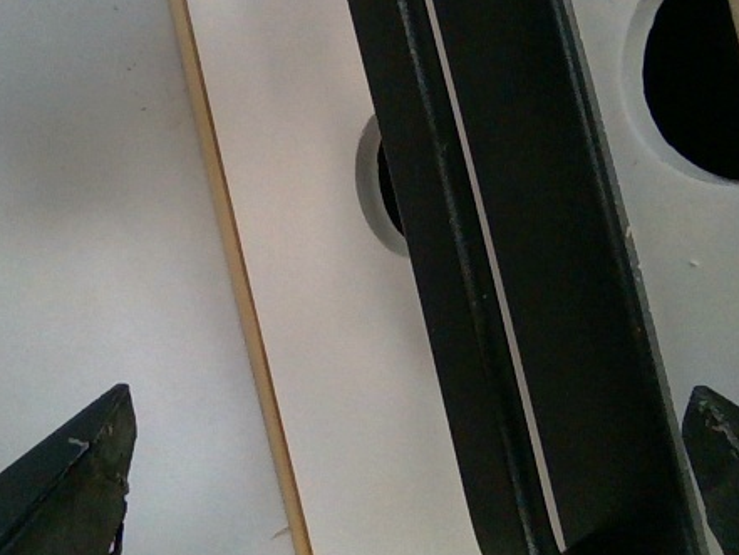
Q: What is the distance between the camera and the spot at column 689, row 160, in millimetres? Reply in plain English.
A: From the lens, the spot at column 689, row 160 is about 116 millimetres away.
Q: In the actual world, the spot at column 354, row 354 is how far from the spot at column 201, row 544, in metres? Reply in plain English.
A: The actual distance between the spot at column 354, row 354 and the spot at column 201, row 544 is close to 0.102 metres.
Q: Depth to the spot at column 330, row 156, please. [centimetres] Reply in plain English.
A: In this image, the depth of the spot at column 330, row 156 is roughly 19.1 centimetres.
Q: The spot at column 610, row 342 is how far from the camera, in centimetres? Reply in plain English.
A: The spot at column 610, row 342 appears at a camera distance of 12.2 centimetres.
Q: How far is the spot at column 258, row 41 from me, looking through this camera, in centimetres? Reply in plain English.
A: The spot at column 258, row 41 has a depth from the camera of 21.1 centimetres.
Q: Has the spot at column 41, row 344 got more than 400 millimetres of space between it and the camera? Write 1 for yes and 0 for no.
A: 0
